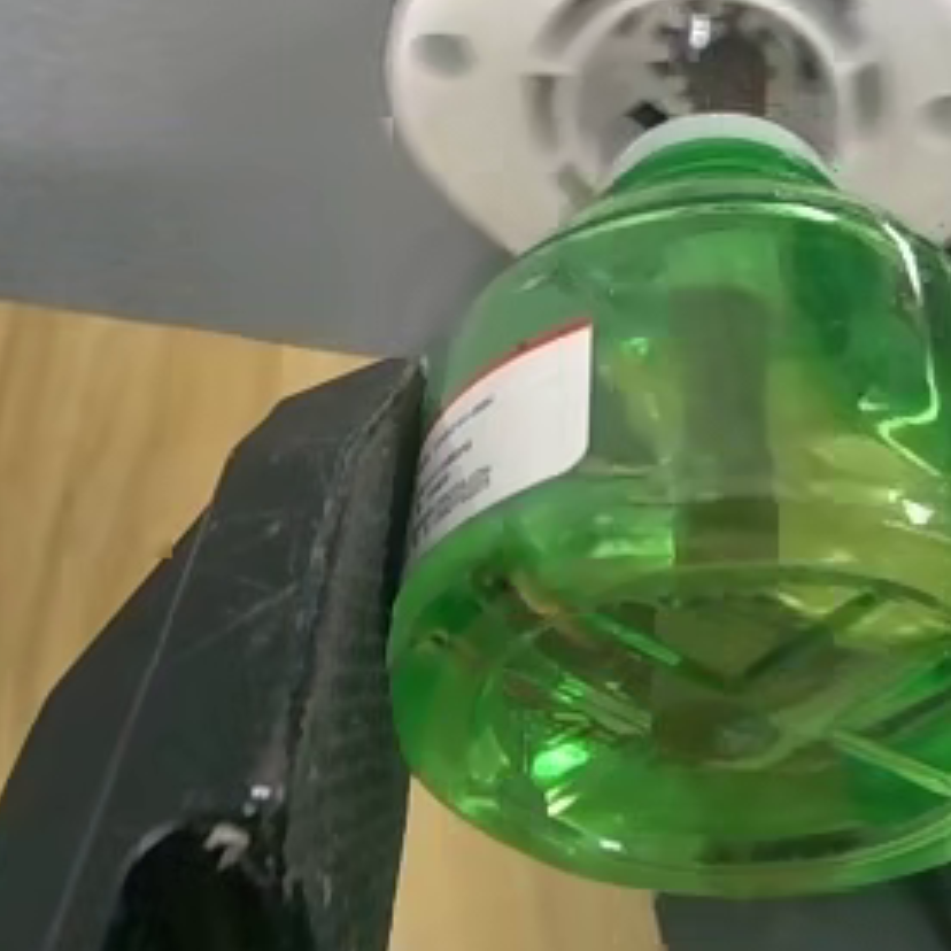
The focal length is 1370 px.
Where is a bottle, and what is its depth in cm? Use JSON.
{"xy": [745, 635], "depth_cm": 7.2}
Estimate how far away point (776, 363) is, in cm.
7.5
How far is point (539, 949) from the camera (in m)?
0.349
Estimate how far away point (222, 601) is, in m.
0.066
